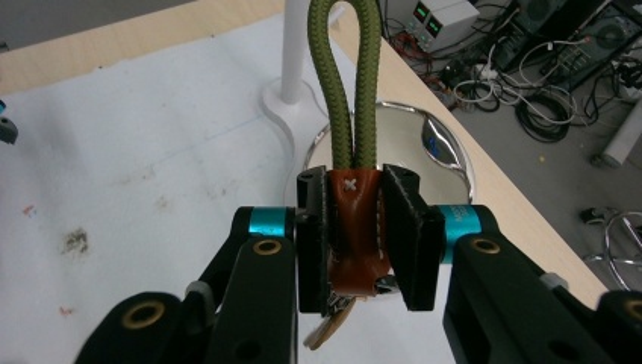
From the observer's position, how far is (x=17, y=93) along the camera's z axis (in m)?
0.329

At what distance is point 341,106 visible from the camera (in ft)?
0.301

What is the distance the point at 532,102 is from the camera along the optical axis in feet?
4.392

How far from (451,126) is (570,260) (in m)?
0.197

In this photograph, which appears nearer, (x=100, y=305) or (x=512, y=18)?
(x=100, y=305)

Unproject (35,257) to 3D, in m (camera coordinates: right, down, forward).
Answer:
(-0.233, 0.062, 0.267)

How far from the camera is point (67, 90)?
338 mm

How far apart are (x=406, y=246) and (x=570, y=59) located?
1634 mm

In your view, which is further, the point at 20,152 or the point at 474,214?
the point at 20,152

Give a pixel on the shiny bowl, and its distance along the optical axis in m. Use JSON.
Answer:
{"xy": [412, 143], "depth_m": 0.254}

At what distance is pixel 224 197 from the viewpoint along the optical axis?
0.312 m

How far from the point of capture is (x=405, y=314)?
0.291 m

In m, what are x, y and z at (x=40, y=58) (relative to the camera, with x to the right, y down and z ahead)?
(-0.316, -0.138, 0.368)

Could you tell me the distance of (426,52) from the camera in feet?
4.510

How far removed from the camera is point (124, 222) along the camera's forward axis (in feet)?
0.948

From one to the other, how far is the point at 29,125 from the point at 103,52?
0.122 metres

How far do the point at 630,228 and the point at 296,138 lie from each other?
126.5cm

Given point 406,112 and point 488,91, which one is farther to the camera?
point 488,91
